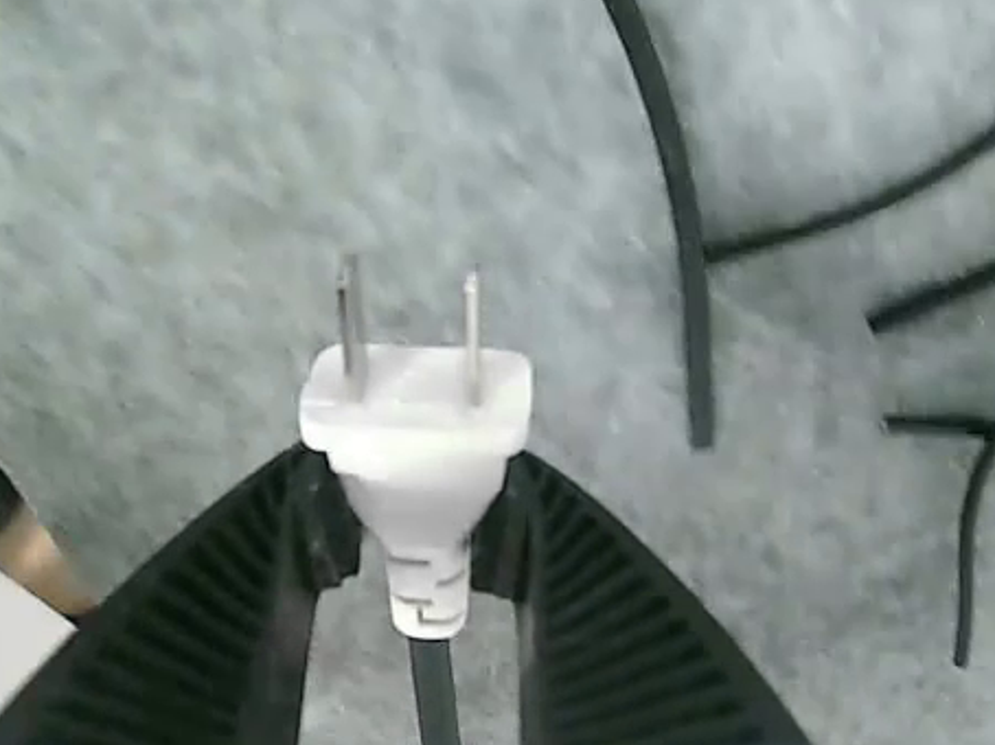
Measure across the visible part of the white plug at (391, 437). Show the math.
True size ≈ 2.4 cm
Opposite edges: (301, 408), (503, 474)
Size in the image = √((503 − 301)² + (474 − 408)²) = 213 px
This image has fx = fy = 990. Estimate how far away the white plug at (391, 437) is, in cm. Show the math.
Distance from the camera = focal length × true size / size in the image = 990 × 2.4 / 213 = 11.2 cm
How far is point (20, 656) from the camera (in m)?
0.236
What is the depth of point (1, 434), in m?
0.234
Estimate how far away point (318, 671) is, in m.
0.265
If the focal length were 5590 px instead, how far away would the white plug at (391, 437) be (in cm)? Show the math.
Distance from the camera = focal length × true size / size in the image = 5590 × 2.4 / 213 = 63.0 cm
